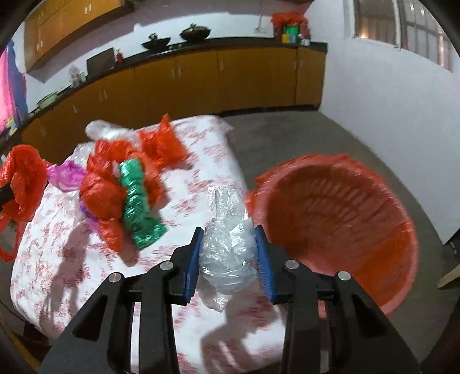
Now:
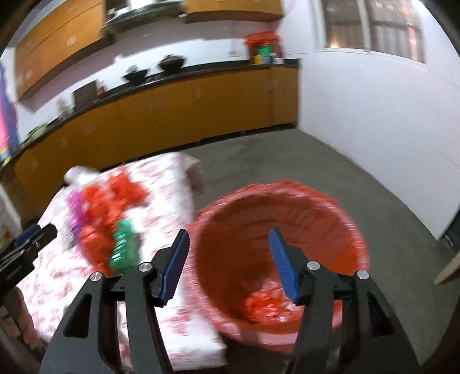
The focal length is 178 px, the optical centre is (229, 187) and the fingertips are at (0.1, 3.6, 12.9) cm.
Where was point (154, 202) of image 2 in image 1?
[199, 164]
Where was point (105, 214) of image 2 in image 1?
[142, 173]
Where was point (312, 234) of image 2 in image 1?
[359, 215]
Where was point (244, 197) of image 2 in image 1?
[307, 166]
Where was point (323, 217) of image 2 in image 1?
[374, 198]
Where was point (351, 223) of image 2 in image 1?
[401, 205]
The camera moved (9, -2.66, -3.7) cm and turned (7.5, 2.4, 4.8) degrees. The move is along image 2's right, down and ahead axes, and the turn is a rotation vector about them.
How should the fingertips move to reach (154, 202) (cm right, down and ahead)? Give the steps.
Match in image 1: (199, 164)
Lens distortion: too large to triangulate
Estimated depth ≈ 34.6 cm
Right of the camera ≈ -15.6 cm
Down from the camera ≈ 3.0 cm
Offset = (right, down, depth) - fingertips = (-15.6, 3.0, 34.6) - (0.1, 3.6, 12.9) = (-15.7, -0.6, 21.7) cm
Between the fingers? no
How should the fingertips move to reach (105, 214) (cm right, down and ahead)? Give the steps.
Match in image 1: (142, 173)
Lens distortion: too large to triangulate
Estimated depth ≈ 26.1 cm
Right of the camera ≈ -22.4 cm
Down from the camera ≈ 4.9 cm
Offset = (right, down, depth) - fingertips = (-22.4, 4.9, 26.1) - (0.1, 3.6, 12.9) = (-22.5, 1.3, 13.2) cm
Between the fingers? no
